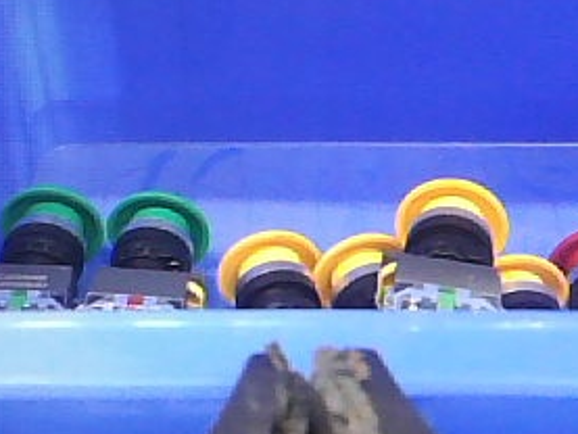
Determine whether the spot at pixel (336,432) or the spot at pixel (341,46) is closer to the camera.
spot at pixel (336,432)
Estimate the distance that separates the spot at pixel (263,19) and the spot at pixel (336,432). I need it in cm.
34.0
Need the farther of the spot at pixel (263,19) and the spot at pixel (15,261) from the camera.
spot at pixel (263,19)
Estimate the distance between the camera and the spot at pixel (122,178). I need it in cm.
43.4
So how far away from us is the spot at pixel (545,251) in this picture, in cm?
39.9
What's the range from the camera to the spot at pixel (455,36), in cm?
42.4
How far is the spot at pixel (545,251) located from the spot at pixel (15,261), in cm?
19.8
